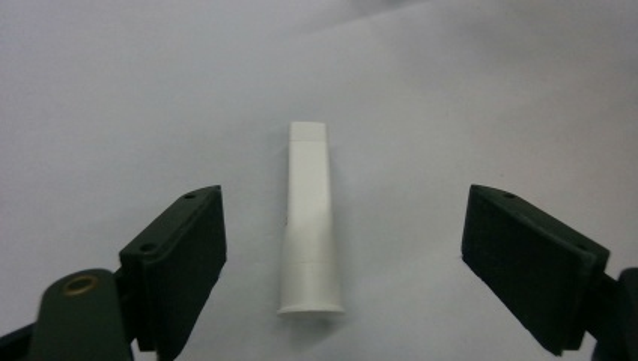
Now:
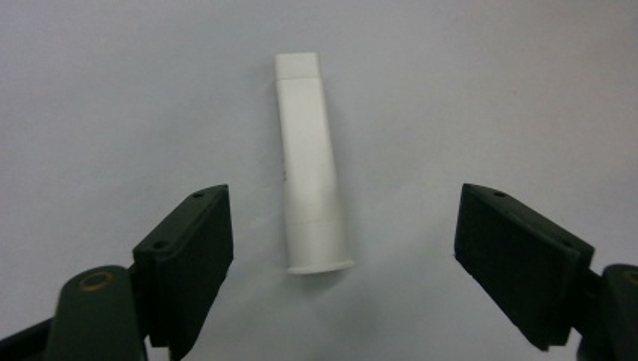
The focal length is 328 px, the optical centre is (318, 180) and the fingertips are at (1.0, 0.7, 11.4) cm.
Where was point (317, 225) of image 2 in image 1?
[311, 266]
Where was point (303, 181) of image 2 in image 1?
[302, 224]
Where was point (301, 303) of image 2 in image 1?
[289, 354]
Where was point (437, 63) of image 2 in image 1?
[432, 145]
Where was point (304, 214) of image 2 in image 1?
[300, 255]
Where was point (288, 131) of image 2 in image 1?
[293, 181]
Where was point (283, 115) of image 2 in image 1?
[291, 168]
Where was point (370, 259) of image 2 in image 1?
[362, 317]
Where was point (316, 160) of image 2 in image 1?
[316, 208]
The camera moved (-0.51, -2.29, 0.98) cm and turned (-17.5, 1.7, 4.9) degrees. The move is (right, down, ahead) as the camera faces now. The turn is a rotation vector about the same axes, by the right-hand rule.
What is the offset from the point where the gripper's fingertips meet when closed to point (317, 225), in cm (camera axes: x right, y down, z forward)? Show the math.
Match in image 1: (311, 266)
Lens distortion: small
Without the rotation = (311, 266) rotated by (17.5, -1.7, -4.9) degrees = (304, 165)
Shift in y = 165 - 225 = -60 px
Pixels from centre = 165 - 180 = -15 px
Depth = (focal length * move down - pixels from centre * move ahead) / shift = (328 * (-2.29) - (-15) * 0.98) / (-60) = (-751.12 - (-14.7)) / (-60) = -736.42 / (-60) = 12.3 cm
Right of the camera = (x - centre x) * depth / focal length = (317 - 318) * 12.3 / 328 = 0.0 cm
Down from the camera = (y - centre y) * depth / focal length = (225 - 180) * 12.3 / 328 = 1.7 cm
Offset = (right, down, depth) - fingertips = (0.0, 1.7, 12.3) - (1.0, 0.7, 11.4) = (-1.0, 1.0, 0.9) cm
Between the fingers? maybe
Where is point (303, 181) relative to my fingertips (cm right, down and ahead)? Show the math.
Match in image 1: (302, 224)
Lens distortion: small
Without the rotation = (302, 224) rotated by (17.5, -1.7, -4.9) degrees = (292, 125)
Shift in y = 125 - 181 = -56 px
Pixels from centre = 125 - 180 = -55 px
Depth = (focal length * move down - pixels from centre * move ahead) / shift = (328 * (-2.29) - (-55) * 0.98) / (-56) = (-751.12 - (-53.9)) / (-56) = -697.22 / (-56) = 12.5 cm
Right of the camera = (x - centre x) * depth / focal length = (303 - 318) * 12.5 / 328 = -0.6 cm
Down from the camera = (y - centre y) * depth / focal length = (181 - 180) * 12.5 / 328 = 0.0 cm
Offset = (right, down, depth) - fingertips = (-0.6, 0.0, 12.5) - (1.0, 0.7, 11.4) = (-1.6, -0.7, 1.1) cm
Between the fingers? maybe
